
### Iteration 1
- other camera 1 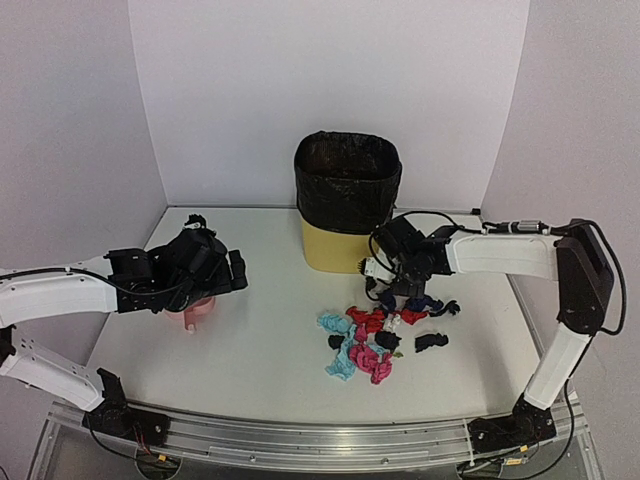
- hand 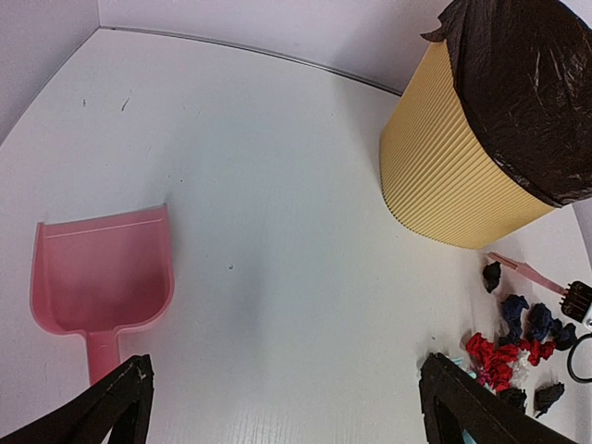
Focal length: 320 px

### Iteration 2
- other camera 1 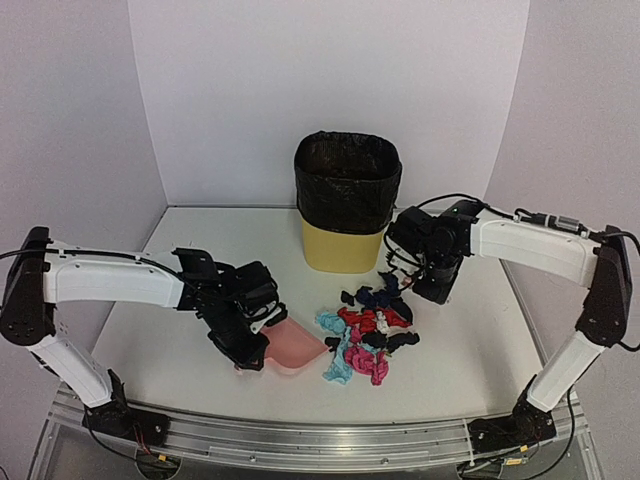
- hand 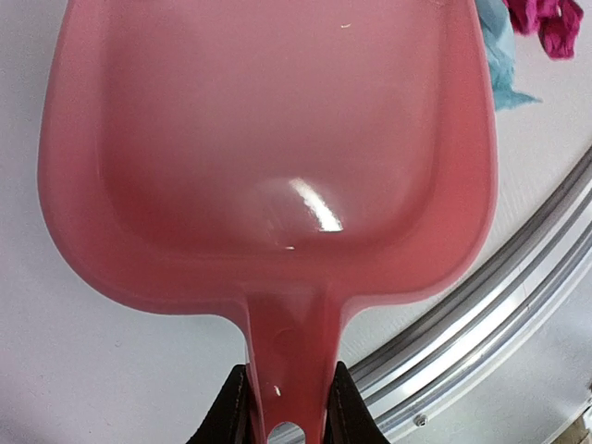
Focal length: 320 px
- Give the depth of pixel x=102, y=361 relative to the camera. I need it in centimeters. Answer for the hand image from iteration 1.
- Pixel x=102, y=361 sits 19.7 cm from the camera.
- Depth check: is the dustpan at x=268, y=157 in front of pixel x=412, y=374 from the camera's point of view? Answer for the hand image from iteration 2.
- Yes
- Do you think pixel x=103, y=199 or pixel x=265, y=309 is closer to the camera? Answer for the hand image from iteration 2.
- Depth-wise, of pixel x=103, y=199 and pixel x=265, y=309, the nearer is pixel x=265, y=309.
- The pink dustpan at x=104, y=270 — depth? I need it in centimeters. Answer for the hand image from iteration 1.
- Along the camera's viewing axis, the pink dustpan at x=104, y=270 is 26.1 cm out.
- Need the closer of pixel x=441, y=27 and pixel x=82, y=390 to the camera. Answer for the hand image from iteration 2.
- The nearer to the camera, of pixel x=441, y=27 and pixel x=82, y=390, is pixel x=441, y=27.
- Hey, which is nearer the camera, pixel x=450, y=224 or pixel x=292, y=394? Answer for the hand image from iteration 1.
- Looking at pixel x=450, y=224 and pixel x=292, y=394, what sits nearer the lens is pixel x=292, y=394.
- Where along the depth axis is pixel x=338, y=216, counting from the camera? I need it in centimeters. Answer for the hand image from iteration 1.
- From where the picture was taken, pixel x=338, y=216 is about 36.0 cm away.
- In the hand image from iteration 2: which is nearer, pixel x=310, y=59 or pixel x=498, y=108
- The nearer to the camera, of pixel x=310, y=59 and pixel x=498, y=108, is pixel x=310, y=59.
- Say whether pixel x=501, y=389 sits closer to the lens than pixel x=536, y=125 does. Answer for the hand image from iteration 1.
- No
